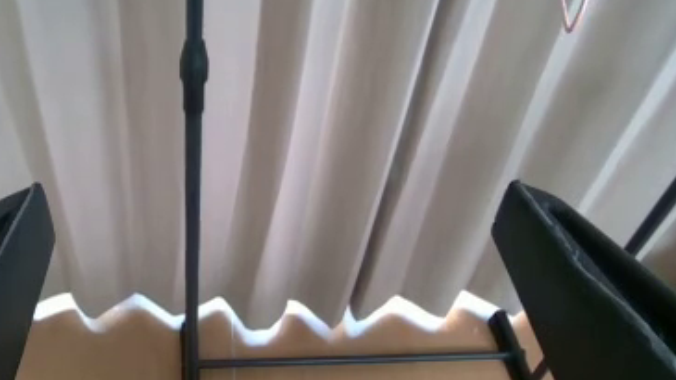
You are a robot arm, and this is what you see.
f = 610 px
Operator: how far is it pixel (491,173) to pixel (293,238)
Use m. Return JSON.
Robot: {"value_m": 0.41}
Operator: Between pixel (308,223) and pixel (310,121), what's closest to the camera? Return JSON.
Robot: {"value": "pixel (310,121)"}
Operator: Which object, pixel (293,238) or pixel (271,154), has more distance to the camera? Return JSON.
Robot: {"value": "pixel (293,238)"}
